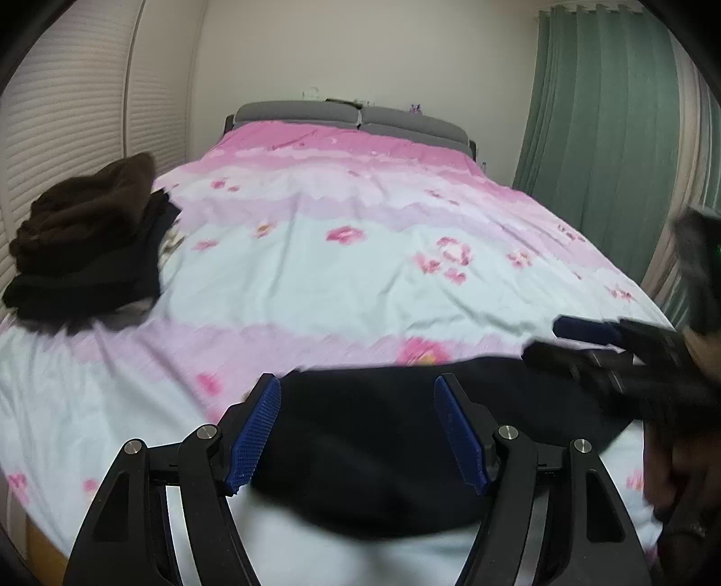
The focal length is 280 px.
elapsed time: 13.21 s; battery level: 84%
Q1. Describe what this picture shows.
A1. A gripper with two fingers is held over a dark piece of cloth on a bed with a floral cover, with a stack of folded fabric to the left and another gripper partly visible on the right.

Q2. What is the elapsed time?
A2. The elapsed time is 13.21 s.

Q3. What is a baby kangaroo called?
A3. A joey.

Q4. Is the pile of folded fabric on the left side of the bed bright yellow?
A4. No, the pile of folded fabric is dark brown and black.

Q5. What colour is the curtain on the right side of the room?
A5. The curtain is mostly a muted green.

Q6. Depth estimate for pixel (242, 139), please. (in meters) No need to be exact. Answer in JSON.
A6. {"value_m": 1.2}

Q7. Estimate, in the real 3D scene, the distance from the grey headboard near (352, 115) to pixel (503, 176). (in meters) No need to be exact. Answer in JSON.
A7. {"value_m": 1.6}

